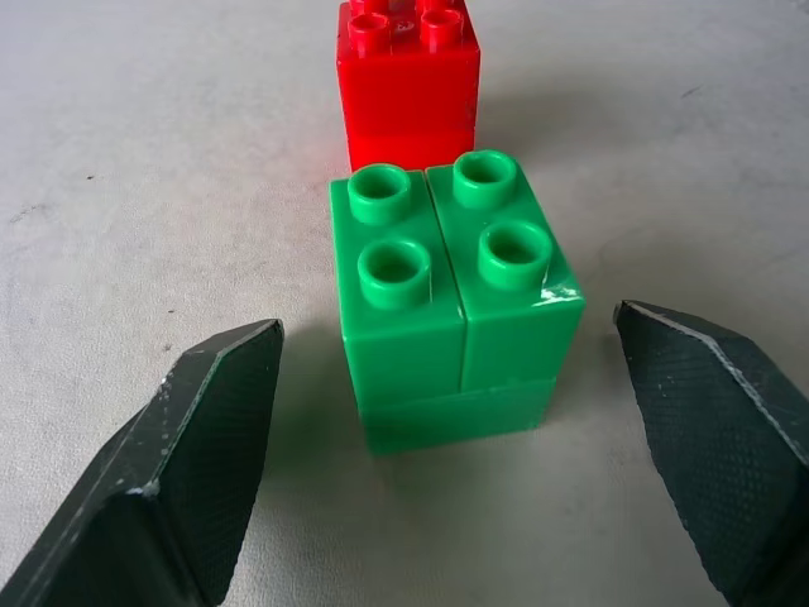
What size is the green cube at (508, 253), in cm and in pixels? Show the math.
Actual span ≈ 3.8 cm
Edges: (492, 152), (529, 381)
Span in the image = √((529 − 492)² + (381 − 152)²) = 232 px
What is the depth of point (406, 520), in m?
0.084
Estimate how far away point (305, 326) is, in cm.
10.8
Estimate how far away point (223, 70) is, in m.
0.173
